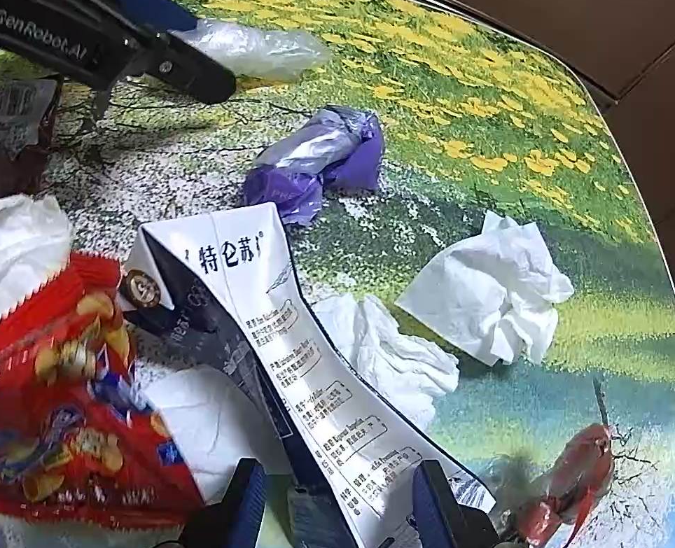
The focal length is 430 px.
Operator: What's the camera depth reading for the surface at [36, 238]? Use a full sentence.
Robot: The z-distance from the camera to the surface at [36, 238] is 11.4 cm.
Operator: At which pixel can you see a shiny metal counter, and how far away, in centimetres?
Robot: I don't see a shiny metal counter.
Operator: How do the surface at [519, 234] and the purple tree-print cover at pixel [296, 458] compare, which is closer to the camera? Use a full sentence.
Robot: This photo doesn't show any purple tree-print cover.
Operator: Which is farther away in this picture, the surface at [286, 379] or the surface at [158, 110]? Use a full sentence.
Robot: Between the surface at [286, 379] and the surface at [158, 110], the greater distance from the camera belongs to the surface at [158, 110].
Operator: Where in the image do you see a red snack bag, and how far from the camera (in centimetres)?
Robot: [63, 416], 8.5 cm
Operator: Where in the image do you see a flattened milk carton, and how far from the camera (in centimetres)?
Robot: [301, 388], 11.0 cm
